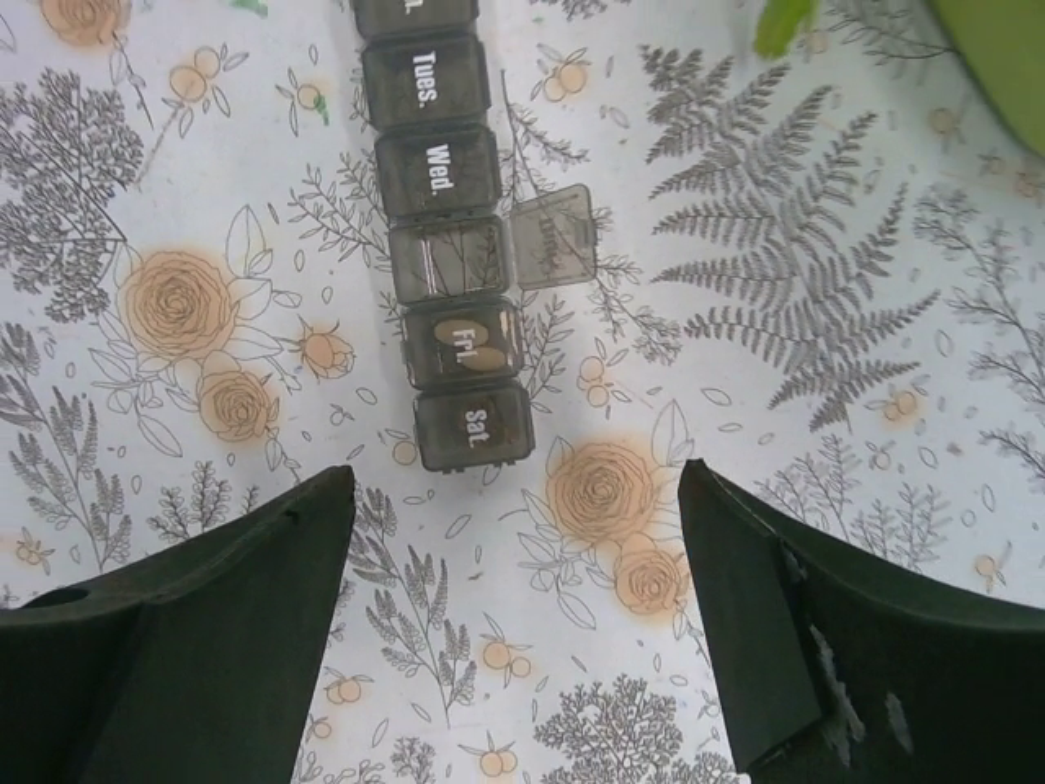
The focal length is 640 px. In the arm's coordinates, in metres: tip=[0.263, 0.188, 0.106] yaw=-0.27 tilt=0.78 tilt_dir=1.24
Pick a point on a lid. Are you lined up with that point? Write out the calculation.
Lid: at (552, 224)
Spot straight below the gripper: (507, 436)
Offset right in the image ≈ 0.013 m
Offset up in the image ≈ 0.067 m
Image right, in the arm's axes = (cos(yaw), sin(yaw)) = (cos(-0.27), sin(-0.27)) = (0.964, -0.267)
Image up, in the arm's axes = (-sin(yaw), cos(yaw)) = (0.267, 0.964)
Move = offset right * image right + offset up * image up = 0.013 * (0.964, -0.267) + 0.067 * (0.267, 0.964) = (0.030, 0.061) m
Target = tip + move = (0.263, 0.188) + (0.030, 0.061) = (0.293, 0.249) m
Distance to move = sqrt(0.030^2 + 0.061^2) = 0.068 m
Lined up (within 0.02 m)? 0.068 >= 0.02, so no
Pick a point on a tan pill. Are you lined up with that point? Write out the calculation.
Tan pill: at (451, 330)
Spot straight below the gripper: (507, 436)
Offset right in the image ≈ -0.019 m
Offset up in the image ≈ 0.035 m
Image right, in the arm's axes = (cos(yaw), sin(yaw)) = (cos(-0.27), sin(-0.27)) = (0.964, -0.267)
Image up, in the arm's axes = (-sin(yaw), cos(yaw)) = (0.267, 0.964)
Move = offset right * image right + offset up * image up = -0.019 * (0.964, -0.267) + 0.035 * (0.267, 0.964) = (-0.009, 0.039) m
Target = tip + move = (0.263, 0.188) + (-0.009, 0.039) = (0.254, 0.227) m
Distance to move = sqrt((-0.009)^2 + 0.039^2) = 0.040 m
Lined up (within 0.02 m)? 0.040 >= 0.02, so no
